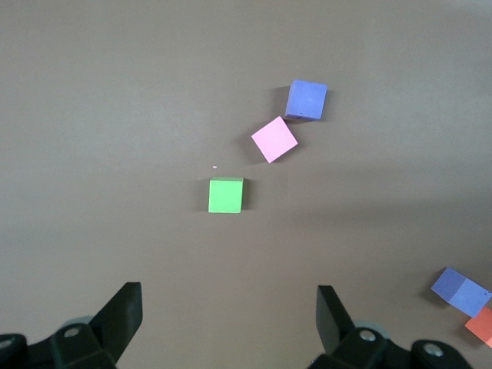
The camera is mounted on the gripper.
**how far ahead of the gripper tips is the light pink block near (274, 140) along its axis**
Around 377 mm to go.

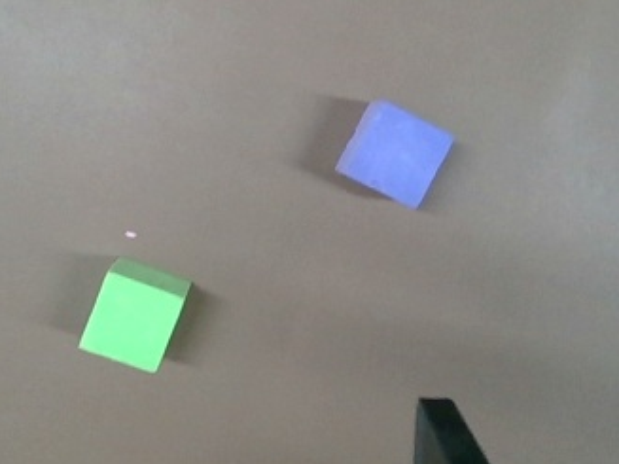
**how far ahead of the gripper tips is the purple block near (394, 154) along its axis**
Around 362 mm to go.

